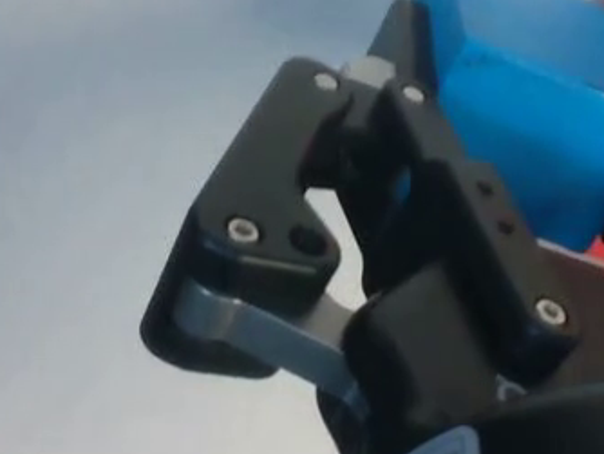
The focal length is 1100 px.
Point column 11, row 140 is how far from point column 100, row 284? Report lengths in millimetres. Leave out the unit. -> 61
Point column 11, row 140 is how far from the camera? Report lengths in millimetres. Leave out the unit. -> 341
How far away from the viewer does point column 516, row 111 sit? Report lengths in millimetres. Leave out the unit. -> 206
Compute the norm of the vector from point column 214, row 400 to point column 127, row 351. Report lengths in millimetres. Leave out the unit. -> 39
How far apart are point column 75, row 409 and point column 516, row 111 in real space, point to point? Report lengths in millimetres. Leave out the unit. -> 256
